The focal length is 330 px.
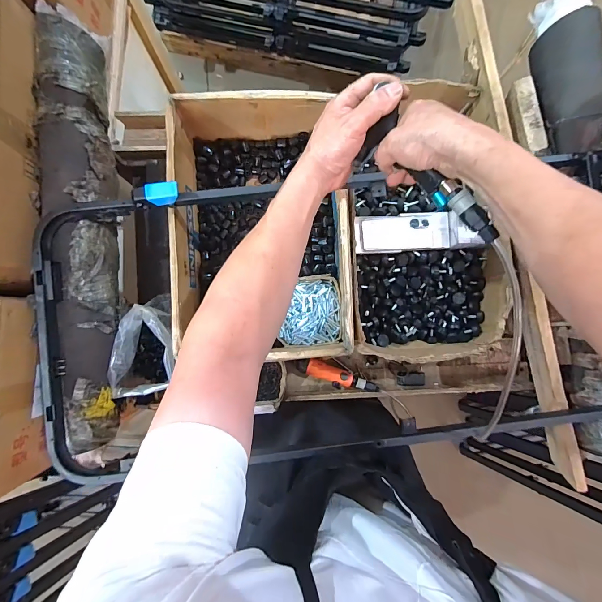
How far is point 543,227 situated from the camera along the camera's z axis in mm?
285

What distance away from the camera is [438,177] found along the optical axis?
0.375 metres

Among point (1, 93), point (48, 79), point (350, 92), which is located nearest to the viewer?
point (350, 92)

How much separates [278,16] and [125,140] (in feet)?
2.493

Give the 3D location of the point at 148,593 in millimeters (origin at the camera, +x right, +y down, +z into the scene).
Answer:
(-88, 169, 189)

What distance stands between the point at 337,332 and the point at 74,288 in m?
0.522

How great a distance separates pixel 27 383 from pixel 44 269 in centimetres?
21.5

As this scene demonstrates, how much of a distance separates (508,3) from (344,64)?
0.995m

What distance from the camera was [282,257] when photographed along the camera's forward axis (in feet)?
1.234

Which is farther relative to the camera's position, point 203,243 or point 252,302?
point 203,243

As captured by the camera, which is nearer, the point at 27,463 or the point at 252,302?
the point at 252,302

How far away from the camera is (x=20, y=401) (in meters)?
0.588

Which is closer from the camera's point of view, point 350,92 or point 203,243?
point 350,92

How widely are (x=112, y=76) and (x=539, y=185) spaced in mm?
990

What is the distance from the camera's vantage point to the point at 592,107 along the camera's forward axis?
645mm

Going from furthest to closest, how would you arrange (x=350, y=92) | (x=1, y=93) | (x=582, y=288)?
(x=1, y=93) > (x=350, y=92) > (x=582, y=288)

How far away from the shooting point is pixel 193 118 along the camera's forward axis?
0.668m

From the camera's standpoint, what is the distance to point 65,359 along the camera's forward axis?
23.34 inches

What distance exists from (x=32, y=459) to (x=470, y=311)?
0.953 m

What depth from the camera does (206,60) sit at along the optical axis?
1536mm

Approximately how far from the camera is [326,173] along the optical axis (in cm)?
40.0

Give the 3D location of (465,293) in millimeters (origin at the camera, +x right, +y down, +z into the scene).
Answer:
(384, -18, 763)

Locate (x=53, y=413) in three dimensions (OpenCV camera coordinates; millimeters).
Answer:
(-431, 197, 569)
